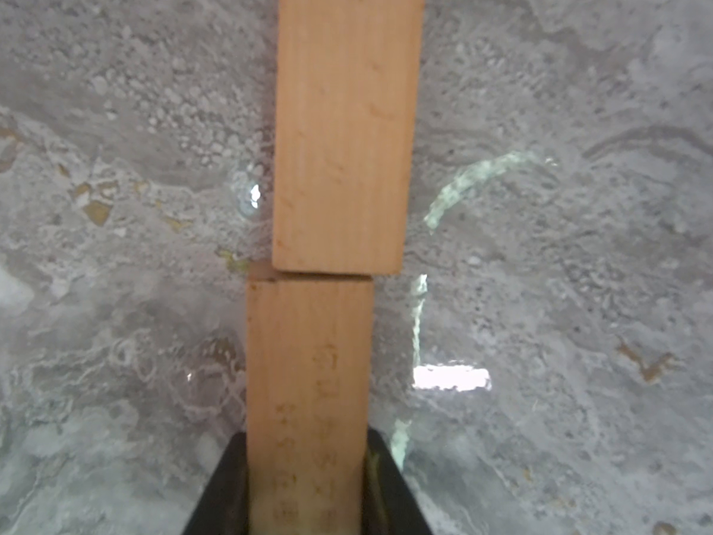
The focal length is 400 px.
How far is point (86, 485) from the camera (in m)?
0.10
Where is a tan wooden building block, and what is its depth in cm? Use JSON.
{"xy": [308, 353], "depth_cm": 7.7}
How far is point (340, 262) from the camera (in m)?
0.07
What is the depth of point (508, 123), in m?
0.08
